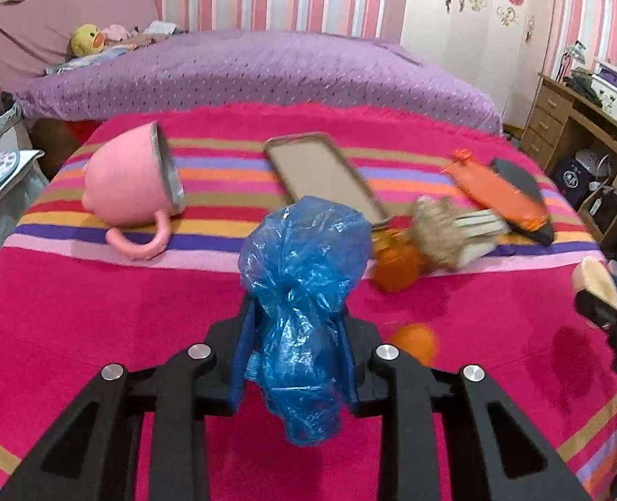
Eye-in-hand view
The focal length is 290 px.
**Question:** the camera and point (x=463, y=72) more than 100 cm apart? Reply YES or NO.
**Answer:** YES

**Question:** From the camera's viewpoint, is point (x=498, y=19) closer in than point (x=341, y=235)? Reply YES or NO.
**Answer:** NO

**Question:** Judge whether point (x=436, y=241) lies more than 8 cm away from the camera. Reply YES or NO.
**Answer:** YES

